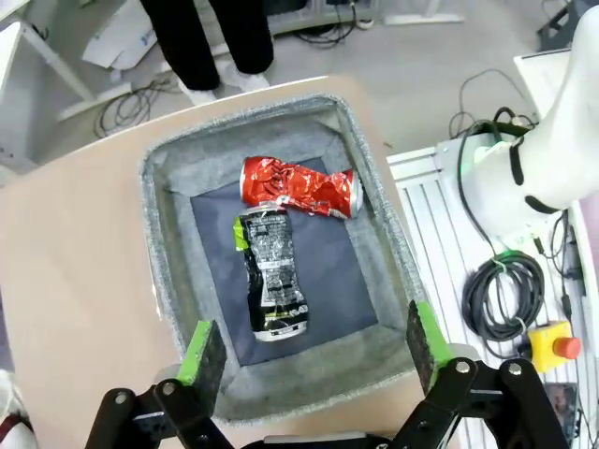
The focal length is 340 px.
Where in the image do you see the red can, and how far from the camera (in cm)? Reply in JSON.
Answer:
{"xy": [299, 185], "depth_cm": 35.3}

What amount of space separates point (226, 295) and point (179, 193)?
0.130 meters

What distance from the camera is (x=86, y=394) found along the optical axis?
1.143 ft

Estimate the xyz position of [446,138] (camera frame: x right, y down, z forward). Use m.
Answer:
(0.614, -0.379, 1.296)

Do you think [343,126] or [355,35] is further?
[355,35]

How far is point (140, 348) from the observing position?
36.2 centimetres

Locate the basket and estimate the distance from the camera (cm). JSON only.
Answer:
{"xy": [160, 225], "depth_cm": 31.9}

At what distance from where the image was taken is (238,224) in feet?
1.115

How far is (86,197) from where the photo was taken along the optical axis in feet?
1.316

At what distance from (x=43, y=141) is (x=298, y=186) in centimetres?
172.1

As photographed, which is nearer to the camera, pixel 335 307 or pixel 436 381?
pixel 436 381

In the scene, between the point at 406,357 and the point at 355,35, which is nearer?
the point at 406,357

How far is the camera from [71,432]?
1.100 ft

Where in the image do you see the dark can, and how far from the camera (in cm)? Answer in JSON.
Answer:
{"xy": [270, 273], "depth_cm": 33.2}

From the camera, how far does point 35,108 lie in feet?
4.627

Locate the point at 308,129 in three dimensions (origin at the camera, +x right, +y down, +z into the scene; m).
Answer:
(0.010, -0.113, 0.372)

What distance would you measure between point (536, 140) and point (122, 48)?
5.749 ft

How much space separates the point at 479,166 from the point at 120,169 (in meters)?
0.526

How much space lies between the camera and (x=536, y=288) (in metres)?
0.475

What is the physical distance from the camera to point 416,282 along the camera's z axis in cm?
29.1
